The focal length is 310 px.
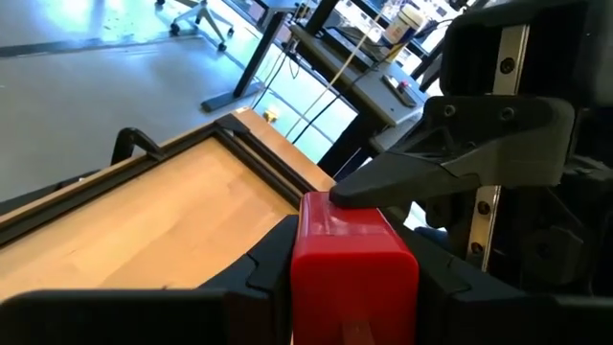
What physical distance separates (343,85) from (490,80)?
823 mm

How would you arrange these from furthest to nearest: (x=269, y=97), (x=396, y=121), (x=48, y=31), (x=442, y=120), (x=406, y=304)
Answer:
(x=269, y=97), (x=48, y=31), (x=396, y=121), (x=442, y=120), (x=406, y=304)

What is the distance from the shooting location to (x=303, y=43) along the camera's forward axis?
96.2 cm

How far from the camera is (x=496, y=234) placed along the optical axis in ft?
0.47

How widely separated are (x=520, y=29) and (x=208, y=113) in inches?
83.01

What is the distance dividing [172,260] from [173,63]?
6.991 ft

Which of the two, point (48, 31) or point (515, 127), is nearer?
point (515, 127)

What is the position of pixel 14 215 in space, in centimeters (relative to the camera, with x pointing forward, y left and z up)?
(35.8, 34.4, -4.6)

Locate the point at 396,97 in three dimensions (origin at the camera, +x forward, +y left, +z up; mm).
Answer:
(1054, -295, 267)

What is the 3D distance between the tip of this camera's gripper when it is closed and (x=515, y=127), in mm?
75

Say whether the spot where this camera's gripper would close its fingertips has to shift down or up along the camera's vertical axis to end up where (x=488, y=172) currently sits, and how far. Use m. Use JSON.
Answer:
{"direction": "up", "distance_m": 0.020}

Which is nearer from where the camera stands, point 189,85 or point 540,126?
point 540,126

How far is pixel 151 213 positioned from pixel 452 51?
0.46 meters

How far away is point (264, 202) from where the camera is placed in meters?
0.62

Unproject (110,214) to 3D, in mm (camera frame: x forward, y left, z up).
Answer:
(435, 281, -55)

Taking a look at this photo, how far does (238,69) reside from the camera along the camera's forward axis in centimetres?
266.8

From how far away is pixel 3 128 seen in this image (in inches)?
49.66

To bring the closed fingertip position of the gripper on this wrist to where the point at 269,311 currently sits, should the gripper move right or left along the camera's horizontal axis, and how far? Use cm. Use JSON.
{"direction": "left", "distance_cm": 1.8}

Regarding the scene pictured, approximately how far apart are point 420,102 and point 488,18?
3.609 feet

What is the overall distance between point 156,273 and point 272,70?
2.48 m

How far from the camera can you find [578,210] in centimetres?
12.5

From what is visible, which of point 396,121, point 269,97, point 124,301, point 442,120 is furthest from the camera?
point 269,97

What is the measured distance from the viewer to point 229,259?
494mm

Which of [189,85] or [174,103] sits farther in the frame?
[189,85]

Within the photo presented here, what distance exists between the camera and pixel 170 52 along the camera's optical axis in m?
2.26

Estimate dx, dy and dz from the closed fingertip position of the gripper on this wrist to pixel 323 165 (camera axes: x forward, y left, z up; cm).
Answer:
(98.1, -3.9, 5.5)

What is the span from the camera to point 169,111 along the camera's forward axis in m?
1.86
